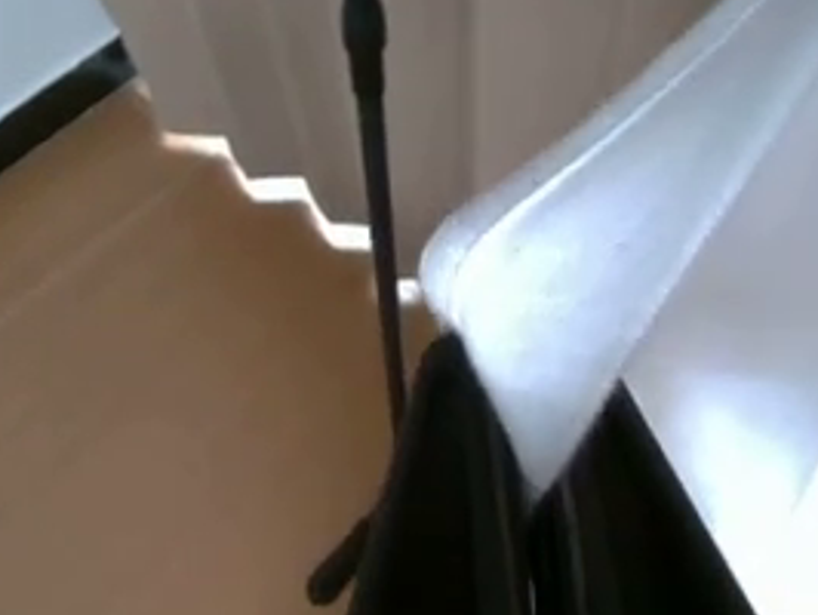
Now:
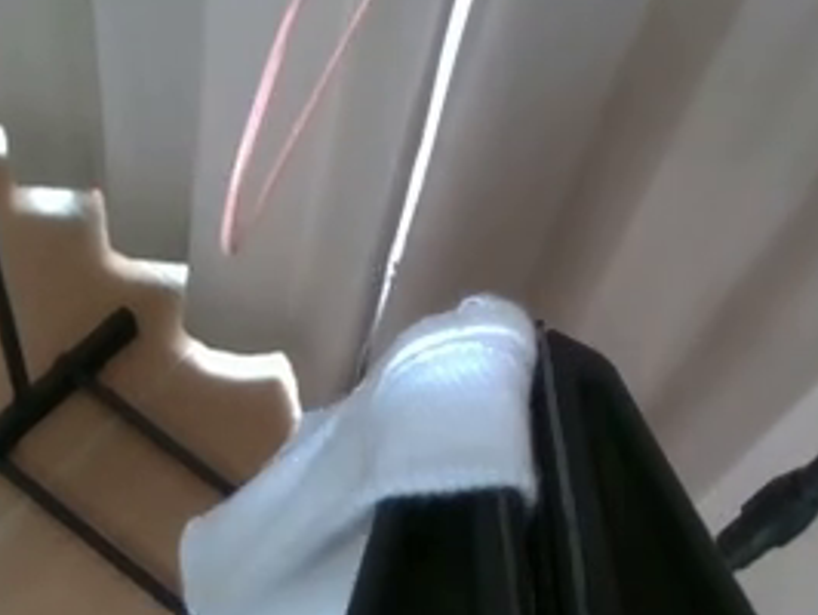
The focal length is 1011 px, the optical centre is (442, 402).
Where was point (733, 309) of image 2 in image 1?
out of view
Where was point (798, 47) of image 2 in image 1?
out of view
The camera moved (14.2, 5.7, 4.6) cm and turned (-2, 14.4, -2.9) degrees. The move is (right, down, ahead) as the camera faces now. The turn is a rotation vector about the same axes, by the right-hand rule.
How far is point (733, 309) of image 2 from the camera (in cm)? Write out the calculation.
Same point in image 1: out of view, so can't triangulate
Depth ≈ 89.0 cm
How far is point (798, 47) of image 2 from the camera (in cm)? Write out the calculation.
Same point in image 1: out of view, so can't triangulate
Depth ≈ 65.5 cm
